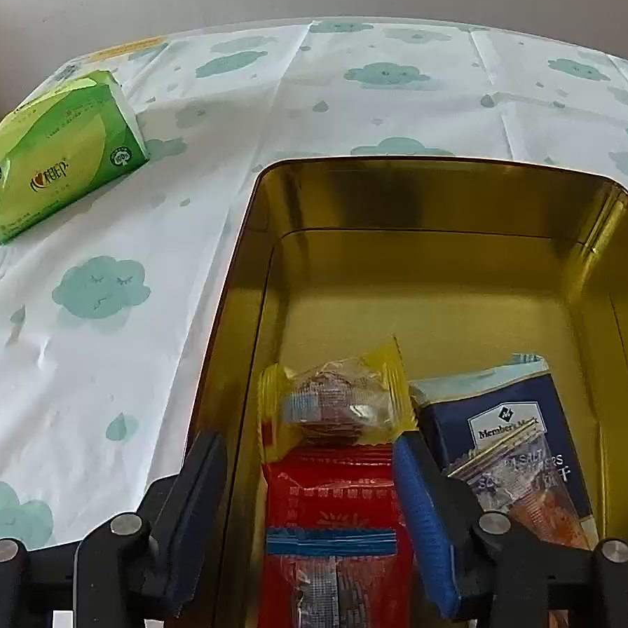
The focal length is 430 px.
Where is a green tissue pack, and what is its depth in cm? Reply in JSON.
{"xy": [65, 144], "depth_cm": 24.0}
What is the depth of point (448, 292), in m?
0.196
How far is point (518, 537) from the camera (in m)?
0.070
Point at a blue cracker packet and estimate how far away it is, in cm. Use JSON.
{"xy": [466, 413], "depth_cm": 14.8}
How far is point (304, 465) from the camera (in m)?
0.150
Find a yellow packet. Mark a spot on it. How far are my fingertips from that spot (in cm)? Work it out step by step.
Where the fingertips would meet: pixel (309, 444), depth ~ 13.1 cm
Yellow packet: pixel (353, 400), depth ~ 15.3 cm
Forward = object depth - fingertip depth = 15.3 - 13.1 = 2.2 cm
Right of the fingertips ~ 1.6 cm
Down from the fingertips ~ -1.0 cm
Distance = sqrt(forward**2 + right**2 + down**2) = sqrt(2.2**2 + 1.6**2 + (-1.0)**2) = 2.9 cm
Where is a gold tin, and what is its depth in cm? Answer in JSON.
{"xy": [478, 261], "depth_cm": 20.2}
